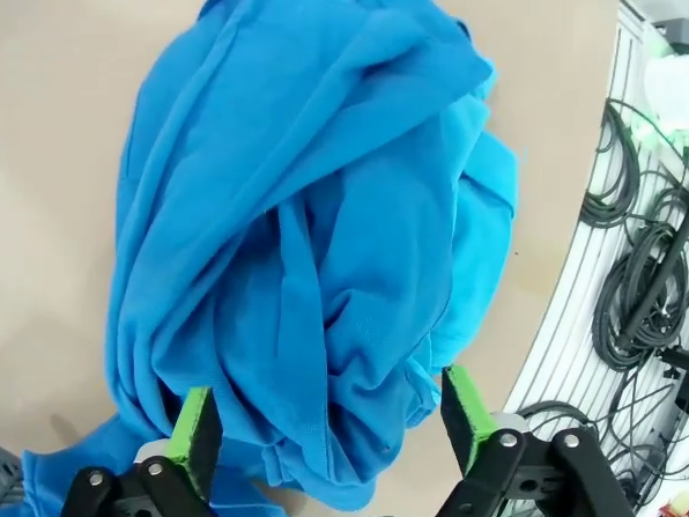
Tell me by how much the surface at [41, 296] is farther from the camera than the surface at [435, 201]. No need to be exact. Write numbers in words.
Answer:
Four centimetres.
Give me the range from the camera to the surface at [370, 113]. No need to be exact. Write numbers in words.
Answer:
Eighteen centimetres.
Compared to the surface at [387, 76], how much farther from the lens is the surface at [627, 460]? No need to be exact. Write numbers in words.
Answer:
Thirty-eight centimetres.
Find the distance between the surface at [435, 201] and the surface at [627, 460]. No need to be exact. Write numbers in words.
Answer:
Seventy-two centimetres.
